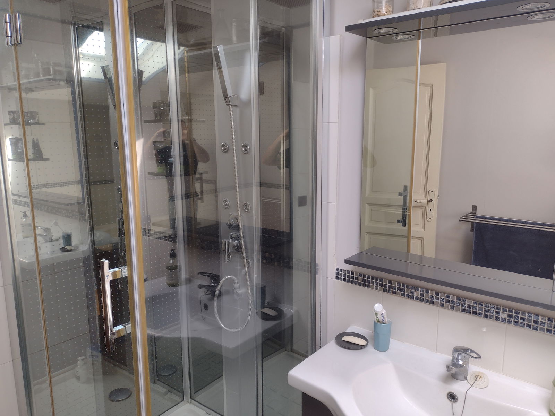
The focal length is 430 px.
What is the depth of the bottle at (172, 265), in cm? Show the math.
Opposite edges: (172, 248), (173, 287)
Actual size ≈ 18.5 cm
Size in the image = √((173 - 172)² + (287 - 248)²) = 39 px
Depth = focal length · actual size / size in the image = 430 · 18.5 / 39 = 204.0 cm
